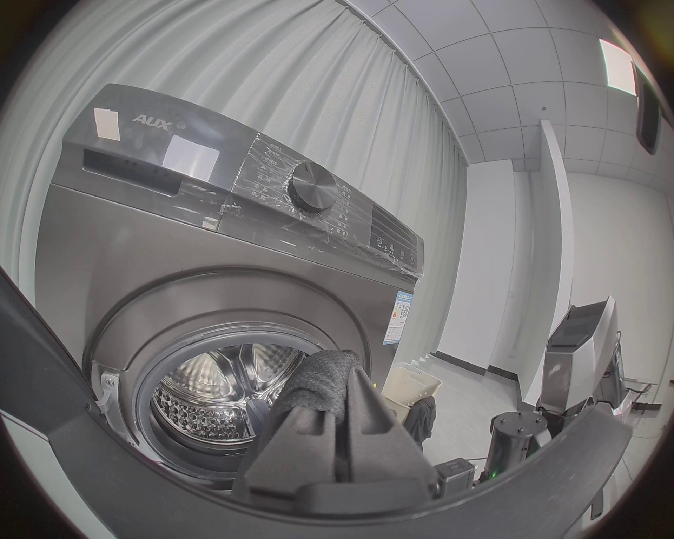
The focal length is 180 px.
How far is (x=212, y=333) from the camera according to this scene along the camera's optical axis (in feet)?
0.542

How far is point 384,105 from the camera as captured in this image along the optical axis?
1.013 metres

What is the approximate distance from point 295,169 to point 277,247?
8.7cm

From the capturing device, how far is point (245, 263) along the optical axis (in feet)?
0.574

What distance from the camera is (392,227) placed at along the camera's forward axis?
1.020 feet

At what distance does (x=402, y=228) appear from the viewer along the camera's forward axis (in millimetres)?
332

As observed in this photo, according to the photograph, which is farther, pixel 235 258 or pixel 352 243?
pixel 352 243

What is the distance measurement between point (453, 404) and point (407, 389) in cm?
66.4

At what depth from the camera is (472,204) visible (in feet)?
6.984

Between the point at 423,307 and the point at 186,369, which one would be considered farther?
the point at 423,307

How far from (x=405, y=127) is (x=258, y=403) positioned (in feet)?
6.149

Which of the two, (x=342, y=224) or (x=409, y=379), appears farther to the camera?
(x=409, y=379)

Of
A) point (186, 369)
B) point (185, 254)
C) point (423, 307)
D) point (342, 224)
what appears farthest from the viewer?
point (423, 307)

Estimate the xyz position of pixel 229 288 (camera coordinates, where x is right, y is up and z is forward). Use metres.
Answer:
(-0.114, -0.021, 0.176)

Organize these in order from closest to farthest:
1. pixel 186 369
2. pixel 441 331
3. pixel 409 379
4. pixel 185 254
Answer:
pixel 185 254 < pixel 186 369 < pixel 409 379 < pixel 441 331

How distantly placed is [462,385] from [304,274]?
79.64 inches

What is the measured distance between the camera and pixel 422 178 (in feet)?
4.370

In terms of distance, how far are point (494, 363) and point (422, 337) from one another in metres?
1.154

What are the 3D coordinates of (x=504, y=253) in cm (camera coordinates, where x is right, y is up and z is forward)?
(206.8, 19.3, 174.6)

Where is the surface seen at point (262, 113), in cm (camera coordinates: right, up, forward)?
(-31.2, 65.3, 58.5)

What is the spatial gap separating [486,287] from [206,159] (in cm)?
260.2

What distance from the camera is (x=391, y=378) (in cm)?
86.5

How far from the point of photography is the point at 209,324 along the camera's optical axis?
16.6 centimetres
